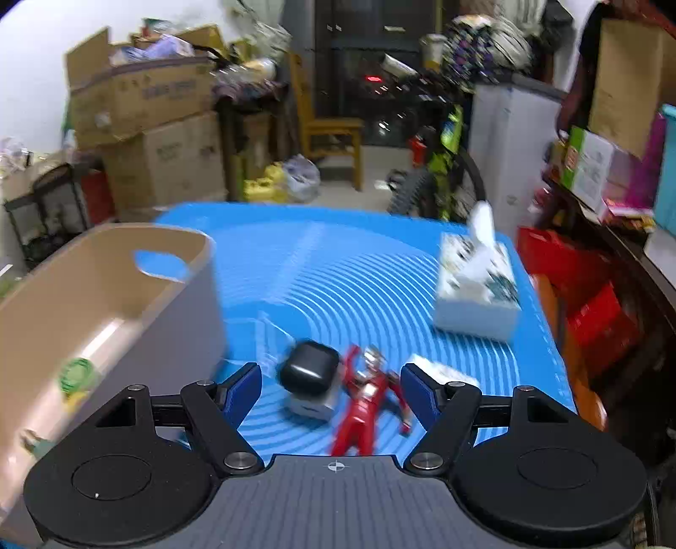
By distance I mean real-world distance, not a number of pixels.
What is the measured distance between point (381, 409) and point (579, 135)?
103.4cm

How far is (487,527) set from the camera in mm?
38

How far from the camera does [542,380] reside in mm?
267

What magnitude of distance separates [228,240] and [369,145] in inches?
112.94

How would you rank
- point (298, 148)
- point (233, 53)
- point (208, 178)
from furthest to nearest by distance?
point (298, 148) → point (233, 53) → point (208, 178)

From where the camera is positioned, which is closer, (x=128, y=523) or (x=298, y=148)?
(x=128, y=523)

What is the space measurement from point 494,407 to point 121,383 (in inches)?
7.31

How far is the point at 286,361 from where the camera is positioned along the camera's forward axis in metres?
0.241

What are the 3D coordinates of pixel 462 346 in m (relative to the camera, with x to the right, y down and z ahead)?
(0.132, 0.051, 0.311)

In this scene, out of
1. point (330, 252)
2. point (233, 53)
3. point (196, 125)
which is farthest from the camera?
point (233, 53)

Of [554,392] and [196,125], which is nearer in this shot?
[554,392]

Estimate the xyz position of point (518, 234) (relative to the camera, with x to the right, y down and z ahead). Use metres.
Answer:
(0.663, -0.230, 1.008)

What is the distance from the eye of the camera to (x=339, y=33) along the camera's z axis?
2175 millimetres

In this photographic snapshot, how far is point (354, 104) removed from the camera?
2648 mm

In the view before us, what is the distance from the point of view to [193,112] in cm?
90.0

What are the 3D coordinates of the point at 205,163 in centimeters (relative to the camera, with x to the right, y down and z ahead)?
(-49.7, -50.4, 103.9)

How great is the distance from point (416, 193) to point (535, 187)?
0.891 meters

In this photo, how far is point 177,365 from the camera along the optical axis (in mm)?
207

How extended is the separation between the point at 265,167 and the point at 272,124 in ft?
0.937

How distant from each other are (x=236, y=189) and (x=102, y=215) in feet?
2.042

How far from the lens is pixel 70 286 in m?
0.260

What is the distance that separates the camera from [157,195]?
2.811ft

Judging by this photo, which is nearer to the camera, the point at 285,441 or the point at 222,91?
the point at 285,441
